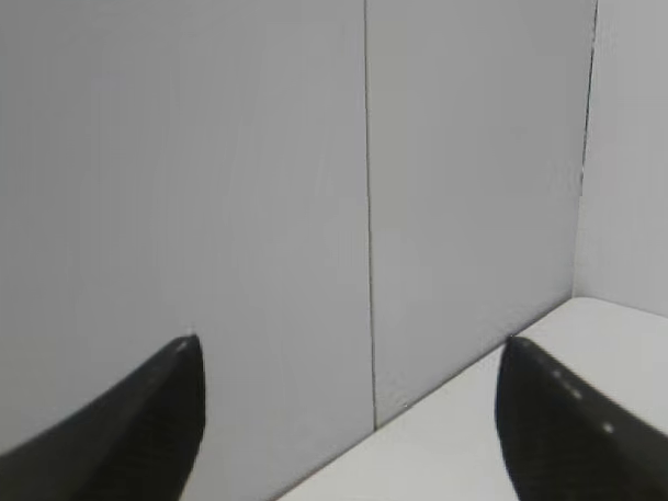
<question>How far back from the lens is the spot at pixel [566, 92] in millimetres?</question>
<answer>~636 millimetres.</answer>
<question>What's the depth to the spot at pixel [284, 464] in millimetres?</question>
<answer>~434 millimetres.</answer>
<question>So how far is the spot at pixel [297, 173] from the spot at pixel [319, 391] in millimetres?</question>
<answer>~184 millimetres.</answer>
<question>Give the depth of the spot at pixel [319, 391] relative to the camera. Use millimetres.</question>
<answer>~448 millimetres.</answer>
<question>What's the depth to the spot at pixel [88, 351] in millimetres?</question>
<answer>~314 millimetres.</answer>
<question>Find the depth of the spot at pixel [297, 173]. Use millimetres.</question>
<answer>~382 millimetres.</answer>
